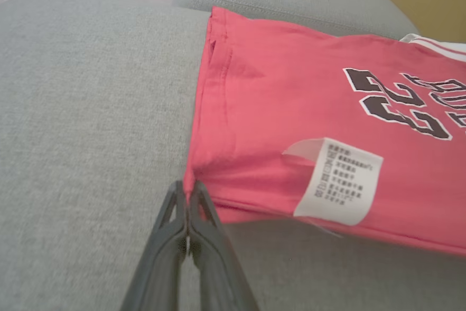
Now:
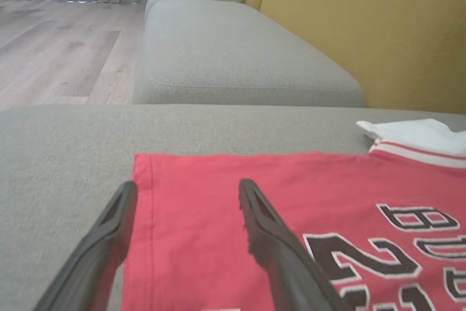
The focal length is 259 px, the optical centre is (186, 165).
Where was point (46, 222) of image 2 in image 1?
[98, 96]
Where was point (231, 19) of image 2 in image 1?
out of view
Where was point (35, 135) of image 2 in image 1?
[78, 15]
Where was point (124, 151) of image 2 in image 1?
[179, 44]
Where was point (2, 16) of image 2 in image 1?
out of view
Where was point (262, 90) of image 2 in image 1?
[320, 22]
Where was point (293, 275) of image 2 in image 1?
on the gripper
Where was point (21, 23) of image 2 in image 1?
out of view
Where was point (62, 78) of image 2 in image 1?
out of view
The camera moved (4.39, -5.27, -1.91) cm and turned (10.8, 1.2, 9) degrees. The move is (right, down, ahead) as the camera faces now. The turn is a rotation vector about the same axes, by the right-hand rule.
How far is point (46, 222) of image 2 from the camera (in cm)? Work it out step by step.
Same point in image 1: (98, 96)
Lens distortion: small
Without the rotation = (98, 96) rotated by (-10.8, -1.2, -9) degrees = (89, 160)
Shift in y = 160 - 222 = -62 px
Pixels from centre = 160 - 165 = -5 px
Depth = (focal length × move down - pixels from centre × move ahead) / shift = (259 × (-5.27) - (-5) × (-1.91)) / (-62) = (-1364.93 - 9.55) / (-62) = -1374.48 / (-62) = 22.2 cm
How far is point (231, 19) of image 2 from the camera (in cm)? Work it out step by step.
Same point in image 1: out of view, so can't triangulate
Depth ≈ 96.1 cm
